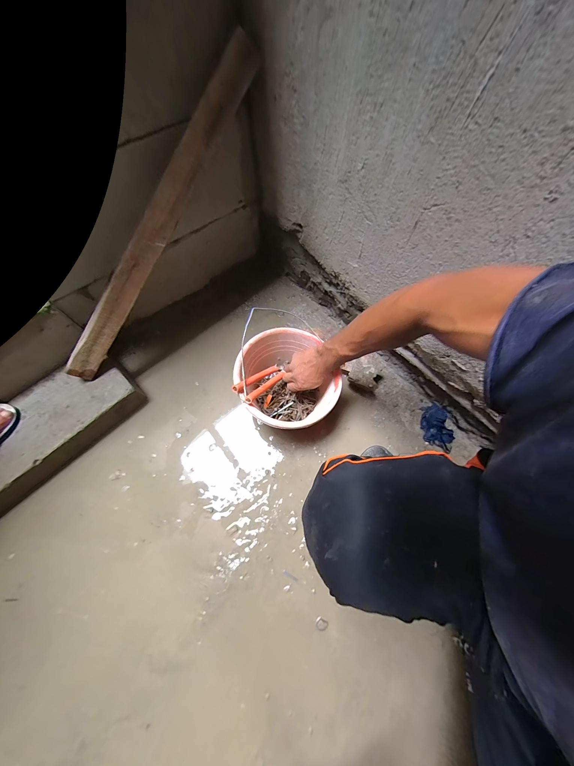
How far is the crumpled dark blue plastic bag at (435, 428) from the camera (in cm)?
64.6
